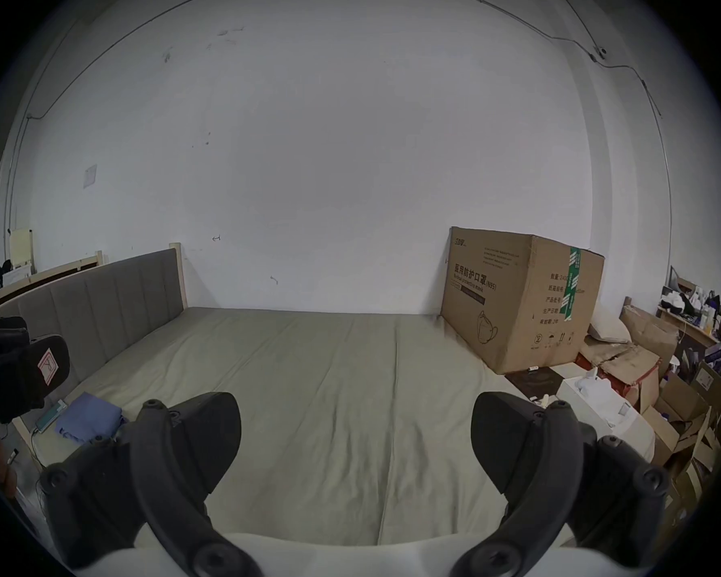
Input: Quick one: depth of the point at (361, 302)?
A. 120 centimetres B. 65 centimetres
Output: A
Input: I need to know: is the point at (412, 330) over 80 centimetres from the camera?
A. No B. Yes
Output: B
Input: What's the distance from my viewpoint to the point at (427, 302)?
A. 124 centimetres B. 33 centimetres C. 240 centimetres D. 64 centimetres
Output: A
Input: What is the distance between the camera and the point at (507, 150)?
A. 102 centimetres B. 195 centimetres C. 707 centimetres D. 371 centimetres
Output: A
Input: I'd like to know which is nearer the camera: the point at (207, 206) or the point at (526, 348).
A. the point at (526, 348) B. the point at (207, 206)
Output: A
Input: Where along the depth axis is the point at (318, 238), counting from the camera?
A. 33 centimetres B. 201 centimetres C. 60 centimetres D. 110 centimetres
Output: D
